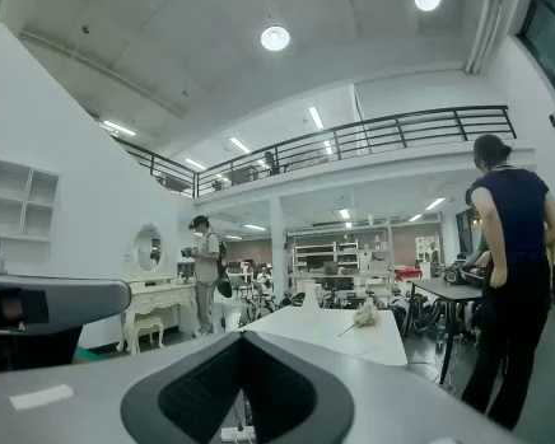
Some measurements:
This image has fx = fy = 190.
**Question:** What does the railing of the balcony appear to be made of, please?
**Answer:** Metal

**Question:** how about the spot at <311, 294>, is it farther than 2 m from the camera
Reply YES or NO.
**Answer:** NO

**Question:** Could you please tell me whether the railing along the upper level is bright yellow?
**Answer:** No, it's black.

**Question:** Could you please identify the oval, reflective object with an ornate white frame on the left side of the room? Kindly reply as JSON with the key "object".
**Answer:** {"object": "mirror"}

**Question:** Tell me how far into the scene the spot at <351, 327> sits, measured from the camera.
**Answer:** Around 0.80 m

